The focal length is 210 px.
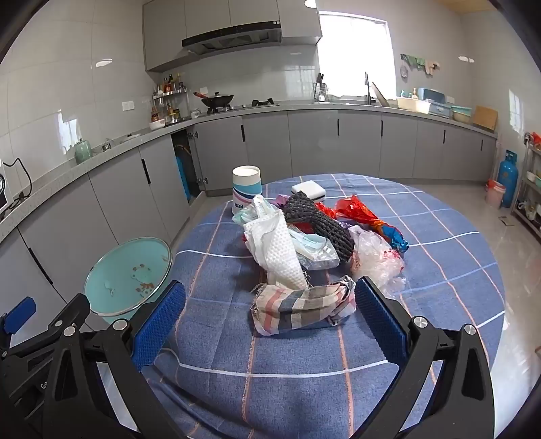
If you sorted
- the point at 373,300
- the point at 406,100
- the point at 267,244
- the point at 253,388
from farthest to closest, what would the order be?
the point at 406,100
the point at 267,244
the point at 253,388
the point at 373,300

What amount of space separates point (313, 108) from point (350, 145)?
454mm

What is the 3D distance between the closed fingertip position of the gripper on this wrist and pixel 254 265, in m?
0.173

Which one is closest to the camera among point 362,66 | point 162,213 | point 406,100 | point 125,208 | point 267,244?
point 267,244

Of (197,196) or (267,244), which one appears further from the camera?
(197,196)

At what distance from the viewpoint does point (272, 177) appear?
1862 mm

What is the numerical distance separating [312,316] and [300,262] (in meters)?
0.082

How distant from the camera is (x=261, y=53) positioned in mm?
1663

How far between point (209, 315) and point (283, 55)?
92.82 inches

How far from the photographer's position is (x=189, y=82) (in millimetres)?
1824

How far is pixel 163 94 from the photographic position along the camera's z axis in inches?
66.01

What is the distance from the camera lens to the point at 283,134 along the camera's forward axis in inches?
64.69

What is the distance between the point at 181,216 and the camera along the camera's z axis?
1.437 meters

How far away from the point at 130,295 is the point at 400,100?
254.9 cm

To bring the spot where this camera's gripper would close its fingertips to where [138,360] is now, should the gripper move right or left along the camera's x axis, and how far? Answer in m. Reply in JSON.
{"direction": "left", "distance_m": 0.049}

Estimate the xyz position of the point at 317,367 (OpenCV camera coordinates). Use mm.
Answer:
(47, 137, 158)

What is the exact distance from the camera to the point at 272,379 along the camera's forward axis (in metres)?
0.152

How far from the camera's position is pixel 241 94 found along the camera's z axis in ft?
6.278

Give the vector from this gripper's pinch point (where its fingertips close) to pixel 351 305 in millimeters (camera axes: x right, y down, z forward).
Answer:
(83, 48, 57)

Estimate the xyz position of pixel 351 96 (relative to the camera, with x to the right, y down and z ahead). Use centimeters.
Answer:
(92.0, -137.9, 186.6)

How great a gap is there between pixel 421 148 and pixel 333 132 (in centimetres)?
97.1

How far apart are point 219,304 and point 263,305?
2.49 inches

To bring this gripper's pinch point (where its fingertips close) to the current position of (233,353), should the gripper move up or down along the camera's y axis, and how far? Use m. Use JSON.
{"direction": "down", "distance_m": 0.096}

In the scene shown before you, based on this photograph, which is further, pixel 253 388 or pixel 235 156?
pixel 235 156

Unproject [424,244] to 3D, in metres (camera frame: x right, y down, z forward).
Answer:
(0.268, 0.039, 0.282)

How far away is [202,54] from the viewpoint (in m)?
1.617
